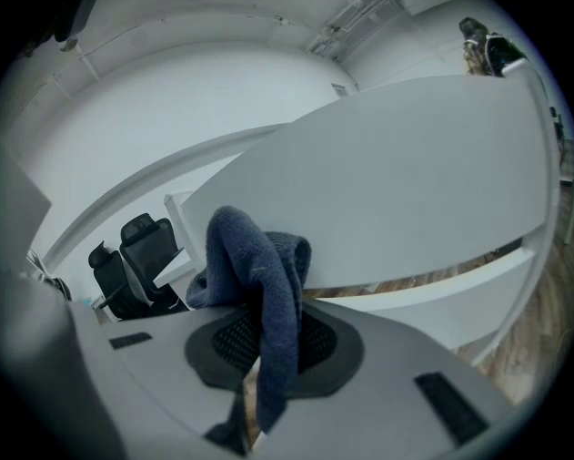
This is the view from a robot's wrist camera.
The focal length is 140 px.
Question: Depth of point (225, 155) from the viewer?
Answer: 115.0 cm

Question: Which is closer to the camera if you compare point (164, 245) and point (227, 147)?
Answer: point (164, 245)

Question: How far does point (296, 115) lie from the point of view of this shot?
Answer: 130.3 cm

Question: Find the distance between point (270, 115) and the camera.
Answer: 117.4 cm

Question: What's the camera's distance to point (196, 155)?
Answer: 102.6 cm

